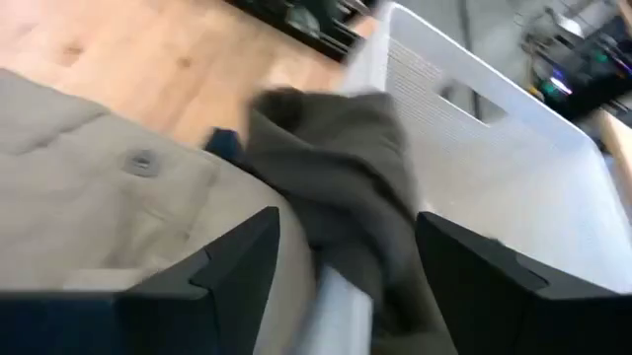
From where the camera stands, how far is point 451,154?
382 millimetres

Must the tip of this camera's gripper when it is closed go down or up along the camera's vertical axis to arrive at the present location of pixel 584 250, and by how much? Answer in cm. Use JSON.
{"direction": "down", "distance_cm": 5.4}

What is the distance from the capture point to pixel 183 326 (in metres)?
0.050

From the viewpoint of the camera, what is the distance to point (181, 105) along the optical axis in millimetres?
385

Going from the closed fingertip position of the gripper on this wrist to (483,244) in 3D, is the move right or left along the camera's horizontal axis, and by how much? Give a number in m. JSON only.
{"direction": "right", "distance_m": 0.030}

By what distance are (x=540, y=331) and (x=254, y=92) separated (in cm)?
43.0

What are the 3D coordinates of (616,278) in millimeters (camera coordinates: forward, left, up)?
(280, -266, -90)

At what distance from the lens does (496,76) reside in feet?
0.996

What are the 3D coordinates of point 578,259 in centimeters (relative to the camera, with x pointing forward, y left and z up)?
(31.2, -25.9, -8.1)

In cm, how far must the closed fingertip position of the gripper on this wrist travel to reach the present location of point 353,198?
4.3

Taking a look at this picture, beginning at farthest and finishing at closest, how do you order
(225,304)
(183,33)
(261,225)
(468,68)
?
(183,33), (468,68), (261,225), (225,304)

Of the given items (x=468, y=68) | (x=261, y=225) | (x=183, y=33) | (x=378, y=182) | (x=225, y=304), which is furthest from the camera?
(x=183, y=33)

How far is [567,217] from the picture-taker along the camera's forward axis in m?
0.334

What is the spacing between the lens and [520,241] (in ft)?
1.200

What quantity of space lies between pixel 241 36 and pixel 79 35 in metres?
0.200

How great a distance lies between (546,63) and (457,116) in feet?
9.334

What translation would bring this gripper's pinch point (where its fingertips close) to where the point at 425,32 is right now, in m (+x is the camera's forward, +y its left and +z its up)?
(0.169, -0.085, 0.146)

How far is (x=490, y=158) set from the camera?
380mm

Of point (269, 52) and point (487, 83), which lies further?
point (269, 52)

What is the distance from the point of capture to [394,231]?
0.487 ft

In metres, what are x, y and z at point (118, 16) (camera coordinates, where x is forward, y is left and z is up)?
(0.397, 0.248, 0.202)

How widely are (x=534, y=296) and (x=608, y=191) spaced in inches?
14.12

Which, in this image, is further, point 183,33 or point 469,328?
point 183,33

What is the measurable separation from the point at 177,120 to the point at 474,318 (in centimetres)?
37.4

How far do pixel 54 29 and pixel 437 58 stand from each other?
0.414 meters

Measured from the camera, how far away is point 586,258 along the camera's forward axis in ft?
1.006

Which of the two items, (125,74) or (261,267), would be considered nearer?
(261,267)
